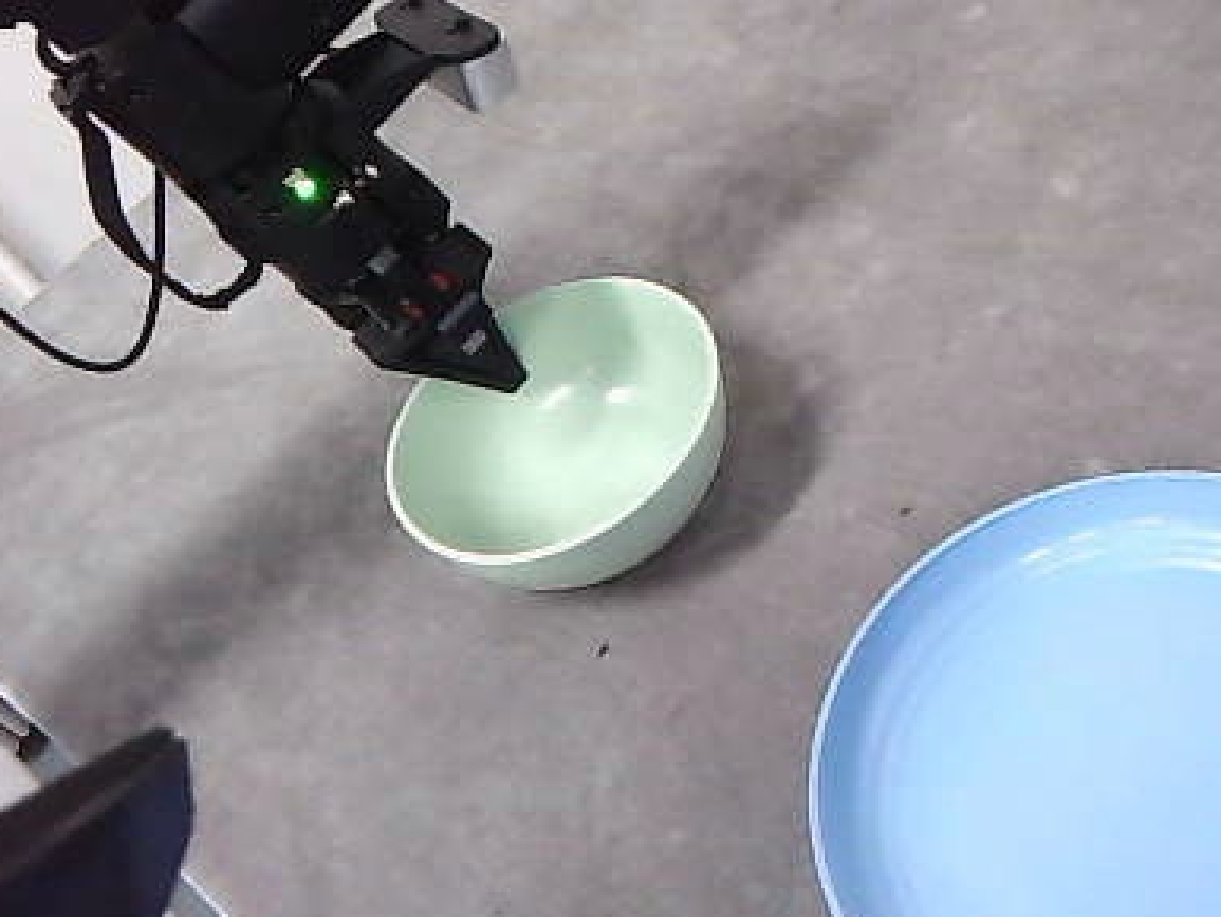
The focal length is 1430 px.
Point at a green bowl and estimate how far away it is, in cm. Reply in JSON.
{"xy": [550, 487], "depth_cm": 57.5}
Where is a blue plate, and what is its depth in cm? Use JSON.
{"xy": [1044, 702], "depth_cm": 44.4}
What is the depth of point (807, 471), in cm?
54.0
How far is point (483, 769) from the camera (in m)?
0.507
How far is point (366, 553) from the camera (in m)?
0.593
